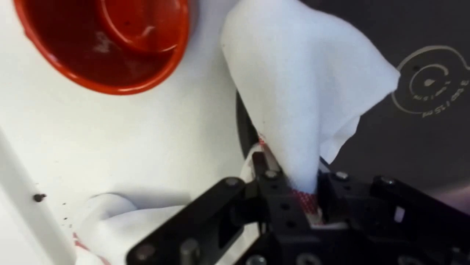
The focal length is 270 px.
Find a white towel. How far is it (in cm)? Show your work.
Location: (312, 73)
Edges: (254, 124), (338, 18)
Span in the image = sqrt((338 - 254)^2 + (124 - 18)^2) = 135 px
Real span: about 7.0 cm
Depth = focal length * real span / span in the image = 270 * 7.0 / 135 = 14.0 cm
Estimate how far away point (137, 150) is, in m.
0.277
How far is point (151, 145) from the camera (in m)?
0.273
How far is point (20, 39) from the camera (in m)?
0.227
